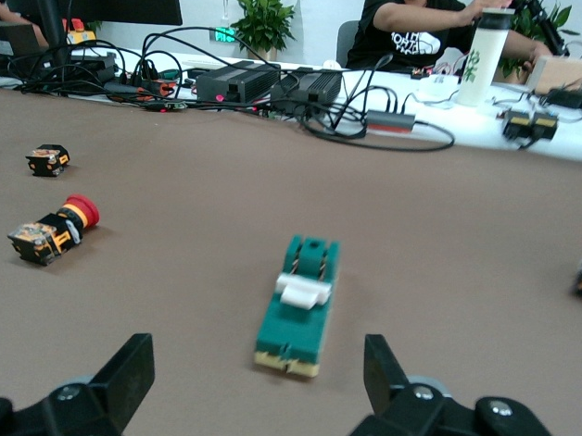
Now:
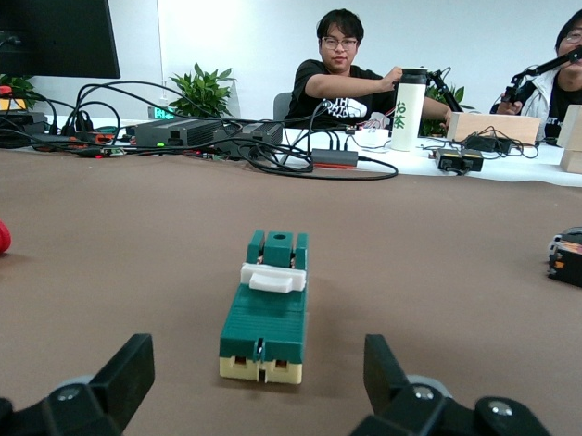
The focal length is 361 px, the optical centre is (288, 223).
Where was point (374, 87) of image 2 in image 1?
[451, 21]
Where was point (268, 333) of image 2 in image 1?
[293, 338]
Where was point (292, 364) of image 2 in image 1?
[310, 363]
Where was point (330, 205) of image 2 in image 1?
[374, 185]
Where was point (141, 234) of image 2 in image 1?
[200, 211]
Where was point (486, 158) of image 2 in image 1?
[564, 122]
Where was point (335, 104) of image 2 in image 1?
[404, 38]
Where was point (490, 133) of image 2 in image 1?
[579, 88]
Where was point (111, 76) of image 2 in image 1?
[174, 23]
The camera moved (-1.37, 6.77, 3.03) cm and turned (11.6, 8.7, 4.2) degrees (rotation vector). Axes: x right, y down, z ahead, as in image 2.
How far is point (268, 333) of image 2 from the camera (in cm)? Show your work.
Same point in image 1: (293, 338)
Lens distortion: small
Corrected for the turn = (293, 338) rotated by (-11.6, -8.7, -4.2) degrees = (248, 428)
Parallax in y = 428 - 333 = 95 px
Pixels from centre = 428 - 223 = 205 px
Depth = (focal length * move down - pixels from centre * move ahead) / parallax = (361 * 6.77 - 205 * 3.03) / 95 = (2443.97 - 621.15) / 95 = 1822.82 / 95 = 19.2 cm
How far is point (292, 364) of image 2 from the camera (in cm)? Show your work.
Same point in image 1: (310, 363)
Lens distortion: small
Corrected for the turn = (310, 363) rotated by (-11.6, -8.7, -4.2) degrees = (269, 455)
Parallax in y = 455 - 364 = 91 px
Pixels from centre = 455 - 223 = 232 px
Depth = (focal length * move down - pixels from centre * move ahead) / parallax = (361 * 6.77 - 232 * 3.03) / 91 = (2443.97 - 702.96) / 91 = 1741.01 / 91 = 19.1 cm
